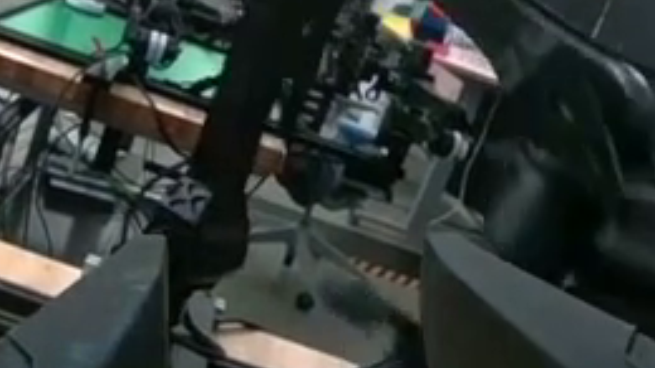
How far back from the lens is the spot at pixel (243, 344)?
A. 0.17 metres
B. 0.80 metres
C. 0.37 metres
B
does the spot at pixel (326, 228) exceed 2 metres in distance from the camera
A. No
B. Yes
B
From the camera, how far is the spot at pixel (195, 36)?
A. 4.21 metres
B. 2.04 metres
B
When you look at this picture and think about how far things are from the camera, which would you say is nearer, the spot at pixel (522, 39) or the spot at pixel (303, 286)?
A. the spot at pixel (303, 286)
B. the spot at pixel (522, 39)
B
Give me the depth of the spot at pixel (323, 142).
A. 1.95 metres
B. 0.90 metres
A
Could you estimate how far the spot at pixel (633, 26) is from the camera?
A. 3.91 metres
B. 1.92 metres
A
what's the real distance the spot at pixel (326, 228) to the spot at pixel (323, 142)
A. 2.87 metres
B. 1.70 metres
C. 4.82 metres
B
